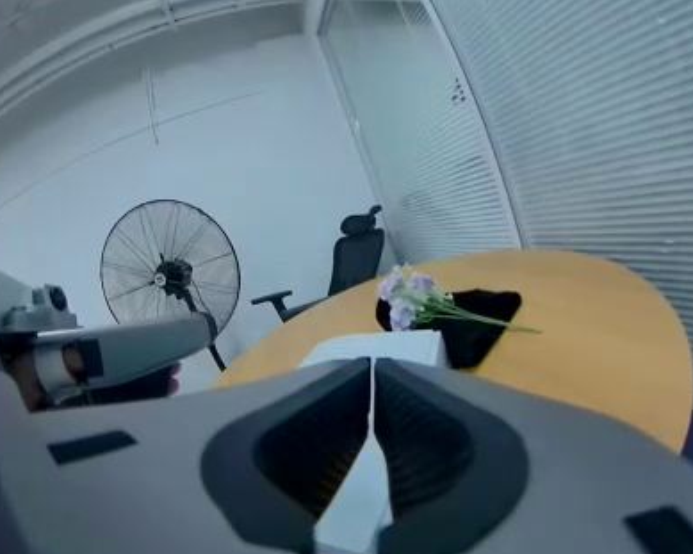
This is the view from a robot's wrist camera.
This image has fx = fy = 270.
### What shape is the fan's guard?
The fan's guard is round.

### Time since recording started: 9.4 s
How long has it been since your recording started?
9.4 seconds

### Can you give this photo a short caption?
Pale purple flowers lie on a wooden table in an office, seen past a gripper's jaws.

### Along the viewing direction, how far away is pixel (330, 314)?
0.88 metres.

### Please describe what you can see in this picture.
Beyond the gripper's dark jaws, a wooden table holds a bunch of pale purple flowers, a black item and a white object, with a large fan, a black office chair and glass panels with blinds behind it.

### I want to know how far pixel (250, 211) is from the camera.
1.78 metres.

### How far off is the point located at (380, 348) from whoever took this picture?
0.44 metres.

